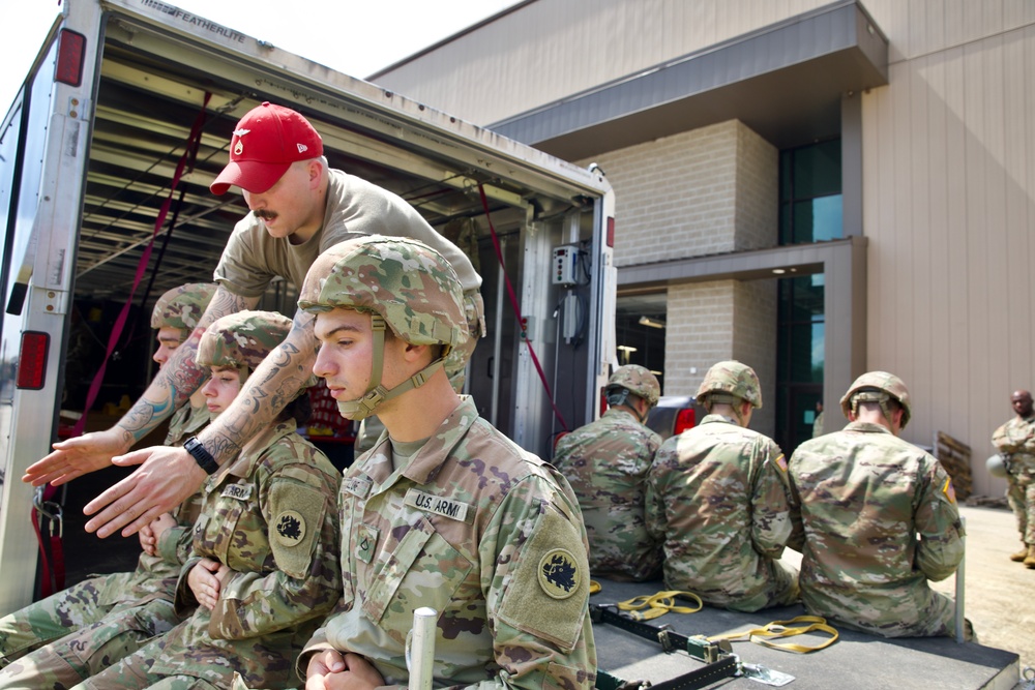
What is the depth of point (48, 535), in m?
2.555
